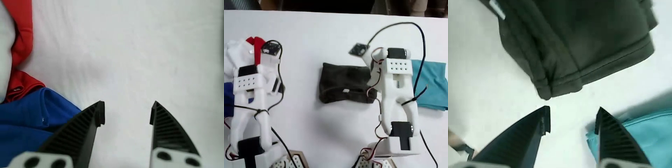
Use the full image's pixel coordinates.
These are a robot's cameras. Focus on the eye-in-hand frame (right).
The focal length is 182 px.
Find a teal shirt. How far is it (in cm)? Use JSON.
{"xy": [644, 130], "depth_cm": 21.6}
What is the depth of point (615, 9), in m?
0.168
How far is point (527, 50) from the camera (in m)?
0.180
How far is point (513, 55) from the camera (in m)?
0.189
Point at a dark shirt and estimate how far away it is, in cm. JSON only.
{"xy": [576, 41], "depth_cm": 18.1}
